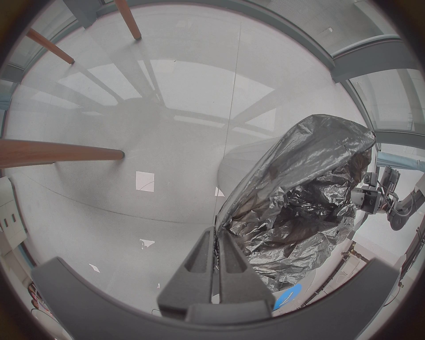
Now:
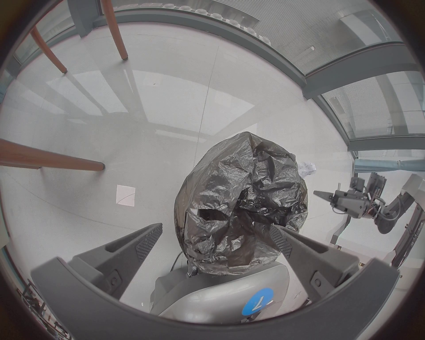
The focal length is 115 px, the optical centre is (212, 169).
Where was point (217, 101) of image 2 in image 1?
[243, 80]
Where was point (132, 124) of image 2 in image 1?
[151, 108]
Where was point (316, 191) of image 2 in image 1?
hidden
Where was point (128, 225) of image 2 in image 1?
[151, 215]
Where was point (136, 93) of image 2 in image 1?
[152, 75]
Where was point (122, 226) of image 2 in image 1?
[144, 216]
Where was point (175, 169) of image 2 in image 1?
[200, 156]
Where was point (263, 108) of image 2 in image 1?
[292, 90]
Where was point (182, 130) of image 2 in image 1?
[207, 113]
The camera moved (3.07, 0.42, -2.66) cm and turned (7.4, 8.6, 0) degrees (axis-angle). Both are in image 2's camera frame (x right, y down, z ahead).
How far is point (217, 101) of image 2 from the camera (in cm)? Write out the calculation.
Same point in image 1: (243, 80)
Lens distortion: too large to triangulate
Depth ~ 36.9 cm
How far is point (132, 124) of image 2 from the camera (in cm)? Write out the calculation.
Same point in image 1: (151, 108)
Lens distortion: too large to triangulate
Depth ~ 28.8 cm
